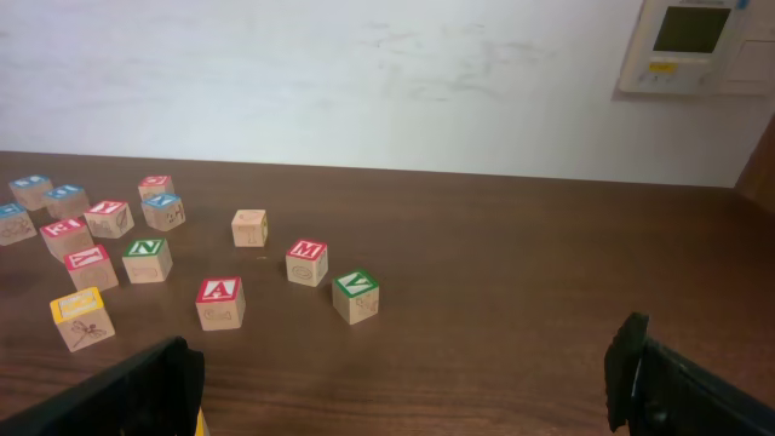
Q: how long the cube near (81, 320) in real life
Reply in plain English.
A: Best guess, 4.1 centimeters.
